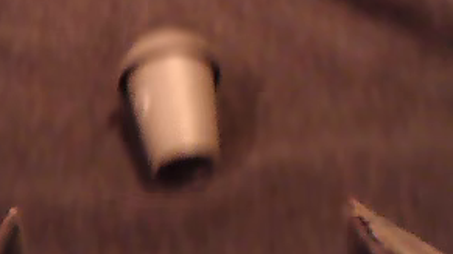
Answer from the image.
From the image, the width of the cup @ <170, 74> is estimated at 3 cm.
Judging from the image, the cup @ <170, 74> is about 5 cm long.
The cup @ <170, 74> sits 22 cm from the camera.
